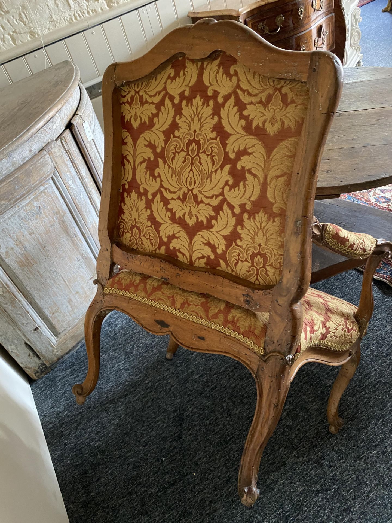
> Judging by the image, how wide do you think the damask upholstered chair back located at 217,166 is?
around 2.1 feet
> What is the length of the upholstered seat cushion at its widest or tallest, whichever is longer?
around 2.2 feet
> Find the depth of the upholstered seat cushion.
around 4.2 feet
> What's the length of the vector from the upholstered seat cushion located at 240,320 to the damask upholstered chair back located at 217,166?
around 1.2 feet
